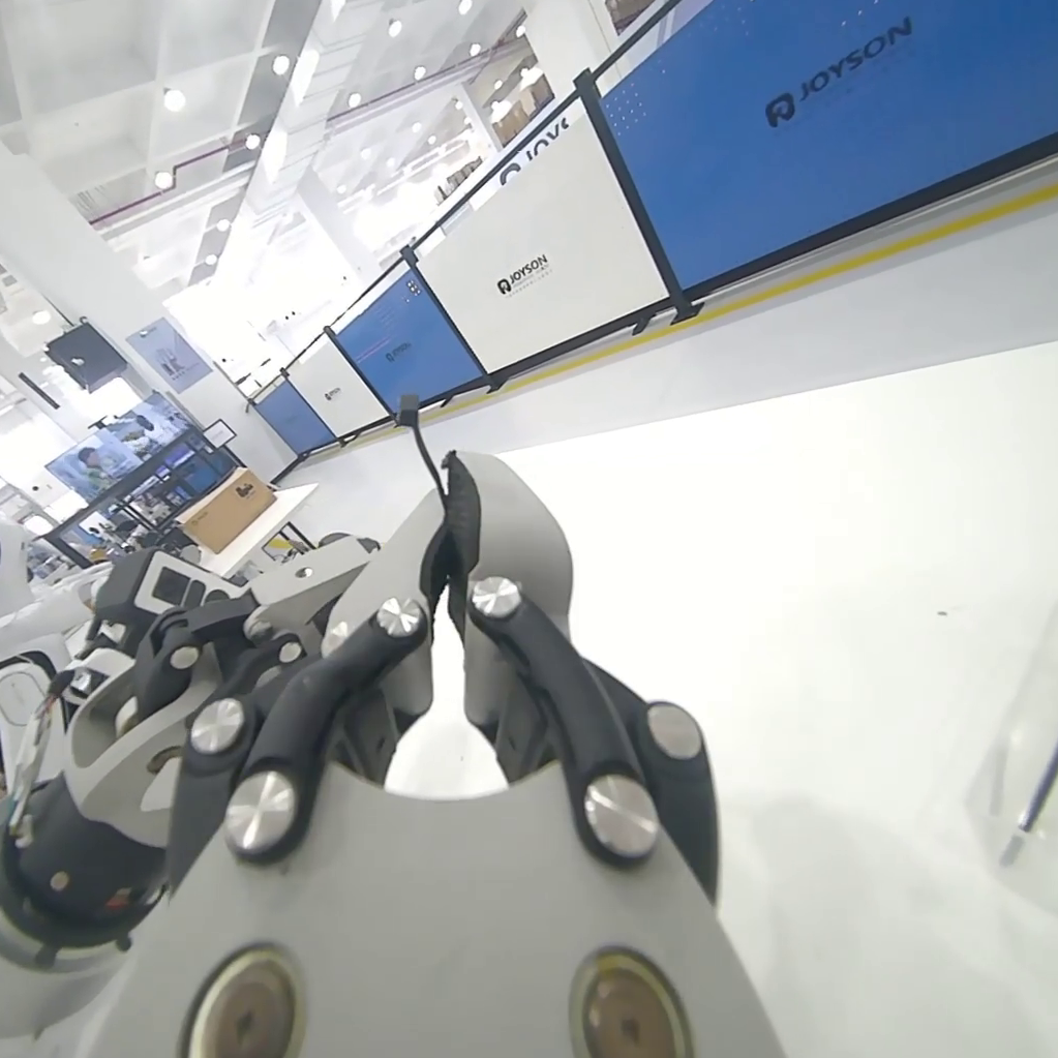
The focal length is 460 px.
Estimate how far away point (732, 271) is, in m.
1.95
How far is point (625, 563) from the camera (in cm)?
37.4
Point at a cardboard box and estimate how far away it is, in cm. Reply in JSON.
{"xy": [218, 517], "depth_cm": 160.5}
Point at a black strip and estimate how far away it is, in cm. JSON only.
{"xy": [586, 85], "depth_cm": 181.9}
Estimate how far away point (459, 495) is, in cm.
11.6
